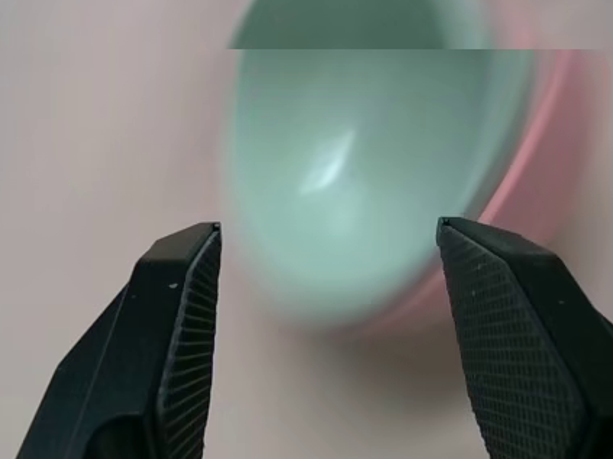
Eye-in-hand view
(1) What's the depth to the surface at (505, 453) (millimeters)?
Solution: 79
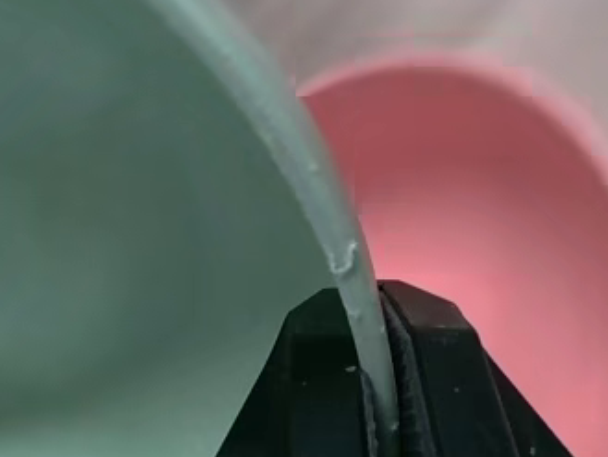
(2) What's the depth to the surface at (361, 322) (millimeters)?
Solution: 72
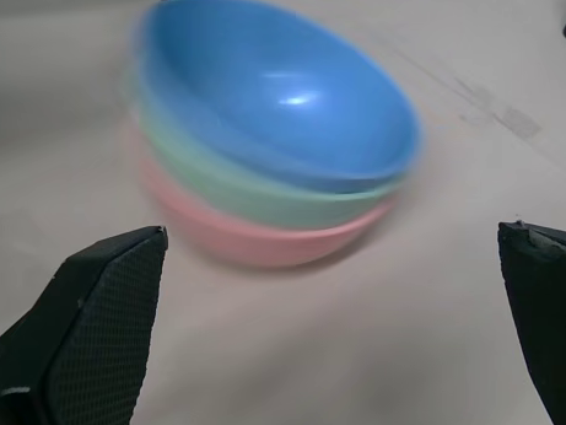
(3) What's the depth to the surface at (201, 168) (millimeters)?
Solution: 195
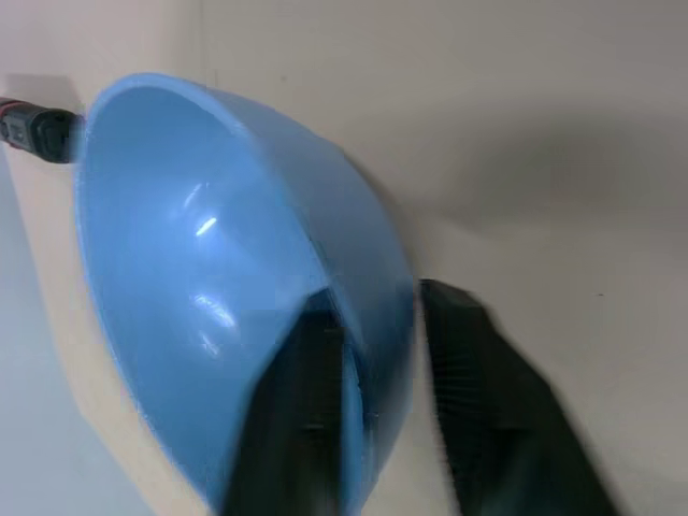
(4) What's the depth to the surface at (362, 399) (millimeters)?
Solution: 76
